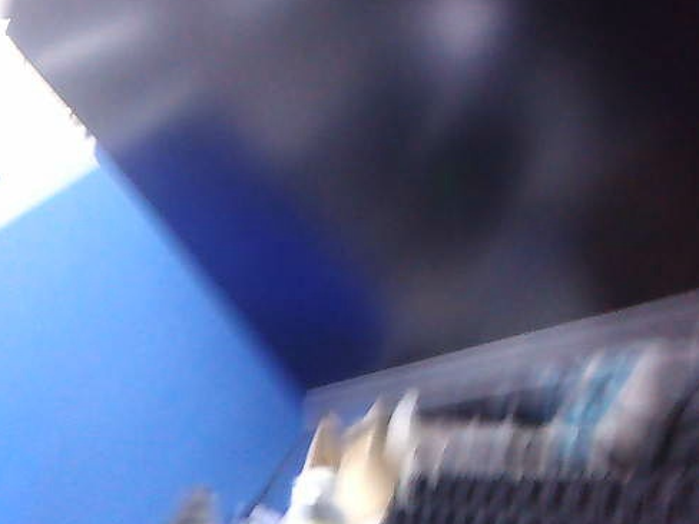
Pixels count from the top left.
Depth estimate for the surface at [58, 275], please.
642 millimetres.

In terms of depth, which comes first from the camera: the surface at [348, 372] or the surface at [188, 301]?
The surface at [348, 372].

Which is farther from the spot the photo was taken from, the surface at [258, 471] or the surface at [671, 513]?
The surface at [258, 471].

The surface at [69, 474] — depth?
618 millimetres.

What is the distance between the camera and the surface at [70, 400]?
630 millimetres.

